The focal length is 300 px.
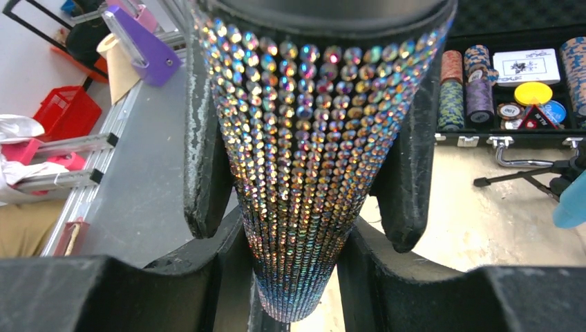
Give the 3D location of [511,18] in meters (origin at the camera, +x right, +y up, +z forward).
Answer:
(0.377, 0.269, 0.525)

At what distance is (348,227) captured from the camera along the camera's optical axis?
0.087m

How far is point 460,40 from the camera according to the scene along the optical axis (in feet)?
1.847

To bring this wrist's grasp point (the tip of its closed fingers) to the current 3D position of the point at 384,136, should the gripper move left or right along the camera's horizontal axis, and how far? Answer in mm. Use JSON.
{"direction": "right", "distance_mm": 19}

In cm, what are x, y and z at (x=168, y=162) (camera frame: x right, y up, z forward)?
(-29.9, 1.7, 68.6)

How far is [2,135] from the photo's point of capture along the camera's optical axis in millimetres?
790

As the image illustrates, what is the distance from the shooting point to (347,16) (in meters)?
0.041

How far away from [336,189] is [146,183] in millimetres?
704

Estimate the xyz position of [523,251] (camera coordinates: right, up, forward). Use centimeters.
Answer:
(30.5, -11.0, 40.2)

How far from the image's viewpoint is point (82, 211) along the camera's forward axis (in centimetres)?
69.8

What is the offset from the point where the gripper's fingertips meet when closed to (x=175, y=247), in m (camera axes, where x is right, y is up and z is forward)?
(-0.231, -0.120, 0.418)

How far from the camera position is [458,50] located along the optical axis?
570mm

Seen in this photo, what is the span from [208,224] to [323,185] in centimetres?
2.9

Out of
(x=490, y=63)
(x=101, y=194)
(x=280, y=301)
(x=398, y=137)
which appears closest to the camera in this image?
(x=398, y=137)

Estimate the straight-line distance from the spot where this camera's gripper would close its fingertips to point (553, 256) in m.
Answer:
0.423

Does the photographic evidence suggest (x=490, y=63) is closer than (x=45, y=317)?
No

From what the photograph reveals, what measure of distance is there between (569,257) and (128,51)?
3.296ft

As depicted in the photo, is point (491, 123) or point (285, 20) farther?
point (491, 123)

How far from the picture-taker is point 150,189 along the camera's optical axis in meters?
0.664

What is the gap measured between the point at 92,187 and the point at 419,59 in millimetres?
860

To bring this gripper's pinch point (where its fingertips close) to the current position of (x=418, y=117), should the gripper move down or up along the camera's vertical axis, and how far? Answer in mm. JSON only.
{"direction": "up", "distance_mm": 38}

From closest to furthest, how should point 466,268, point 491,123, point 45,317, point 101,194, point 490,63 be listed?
point 45,317, point 466,268, point 491,123, point 490,63, point 101,194

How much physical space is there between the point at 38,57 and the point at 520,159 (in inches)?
111.39

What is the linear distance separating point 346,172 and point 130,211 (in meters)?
0.703

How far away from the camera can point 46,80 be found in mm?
2141

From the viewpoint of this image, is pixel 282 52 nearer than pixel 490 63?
Yes

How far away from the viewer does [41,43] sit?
211.1 centimetres
